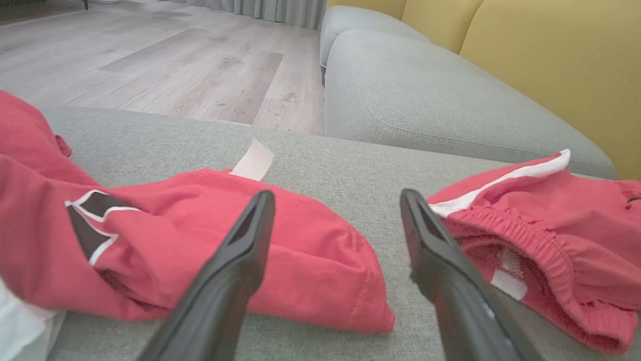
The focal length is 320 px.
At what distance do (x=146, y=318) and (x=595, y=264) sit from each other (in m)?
0.232

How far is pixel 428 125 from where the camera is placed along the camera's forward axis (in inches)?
22.35

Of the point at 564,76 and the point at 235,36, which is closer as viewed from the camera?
the point at 564,76

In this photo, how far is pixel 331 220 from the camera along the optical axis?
7.30 inches

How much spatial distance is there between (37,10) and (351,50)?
7.434 ft

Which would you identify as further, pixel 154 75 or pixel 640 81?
pixel 154 75

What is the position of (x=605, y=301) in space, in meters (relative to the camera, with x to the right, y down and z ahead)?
(0.164, 0.070, 0.172)

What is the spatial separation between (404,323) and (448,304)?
11.6 centimetres

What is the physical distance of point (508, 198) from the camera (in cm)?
20.9

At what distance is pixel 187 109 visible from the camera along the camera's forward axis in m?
1.215

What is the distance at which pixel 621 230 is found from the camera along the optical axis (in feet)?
0.639

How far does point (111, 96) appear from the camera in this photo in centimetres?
120.3

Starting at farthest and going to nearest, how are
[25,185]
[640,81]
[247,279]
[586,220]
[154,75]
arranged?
[154,75]
[640,81]
[586,220]
[25,185]
[247,279]

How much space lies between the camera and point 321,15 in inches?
127.74

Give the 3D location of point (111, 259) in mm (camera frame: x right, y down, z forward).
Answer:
(-92, 35, 144)

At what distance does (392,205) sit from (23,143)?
252mm

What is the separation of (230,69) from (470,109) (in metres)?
1.386

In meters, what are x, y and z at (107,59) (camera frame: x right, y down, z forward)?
(-0.989, -0.565, 1.506)

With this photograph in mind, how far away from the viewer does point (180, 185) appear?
0.690 feet

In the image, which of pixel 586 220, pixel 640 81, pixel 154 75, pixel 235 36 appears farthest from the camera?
pixel 235 36

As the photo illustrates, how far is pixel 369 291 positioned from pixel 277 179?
0.138 m

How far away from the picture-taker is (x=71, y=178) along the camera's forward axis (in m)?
0.205

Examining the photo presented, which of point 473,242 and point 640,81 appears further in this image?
point 640,81
